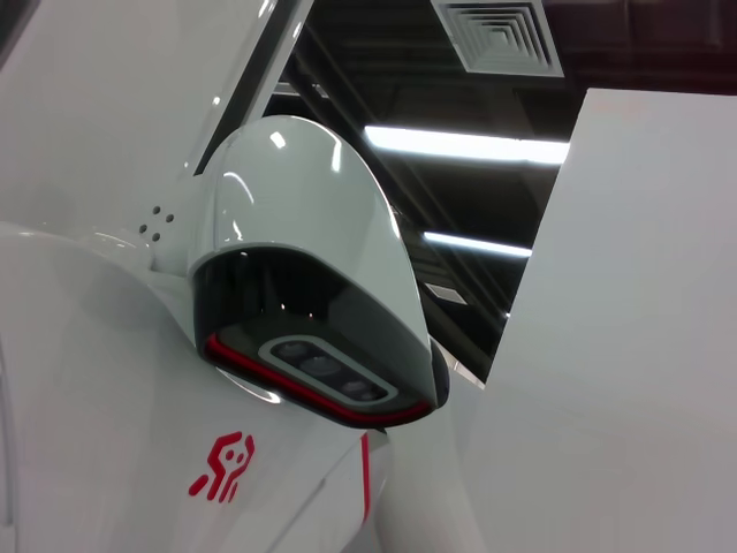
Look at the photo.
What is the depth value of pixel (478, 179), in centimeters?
370.5 cm.
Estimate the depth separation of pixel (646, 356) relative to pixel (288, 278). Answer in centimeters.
56.7 cm.
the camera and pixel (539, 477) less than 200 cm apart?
Yes.
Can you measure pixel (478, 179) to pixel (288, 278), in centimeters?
355.6 cm.
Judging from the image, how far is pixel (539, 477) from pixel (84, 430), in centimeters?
66.6 cm.
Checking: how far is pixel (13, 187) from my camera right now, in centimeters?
35.9 cm.
